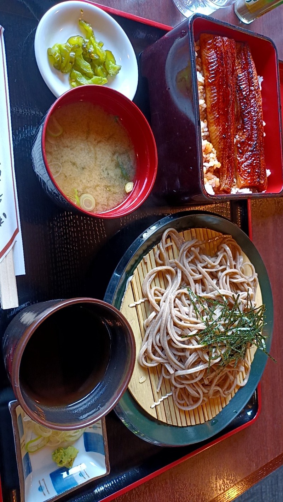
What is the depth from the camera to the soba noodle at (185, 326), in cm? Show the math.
Edges: (213, 237), (193, 408)
Actual size parallel to the image plane ≈ 17.7 cm
Size in pixels = √((213 - 193)² + (408 - 237)²) = 172 px
Focal length ≈ 380 px
Depth = focal length × actual size / size in pixels = 380 × 17.7 / 172 = 39.1 cm
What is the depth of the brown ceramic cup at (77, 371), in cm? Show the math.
Edges: (3, 356), (135, 356)
Actual size parallel to the image plane ≈ 10.9 cm
Size in pixels = 135 - 3 = 132 px
Depth = focal length × actual size / size in pixels = 380 × 10.9 / 132 = 31.4 cm
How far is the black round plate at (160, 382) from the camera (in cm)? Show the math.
Edges: (188, 212), (188, 445)
Actual size parallel to the image plane ≈ 24.0 cm
Size in pixels = 445 - 212 = 233 px
Depth = focal length × actual size / size in pixels = 380 × 24.0 / 233 = 39.1 cm
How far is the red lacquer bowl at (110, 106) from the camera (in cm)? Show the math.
Edges: (94, 85), (94, 217)
Actual size parallel to the image plane ≈ 12.1 cm
Size in pixels = 217 - 85 = 132 px
Depth = focal length × actual size / size in pixels = 380 × 12.1 / 132 = 34.8 cm
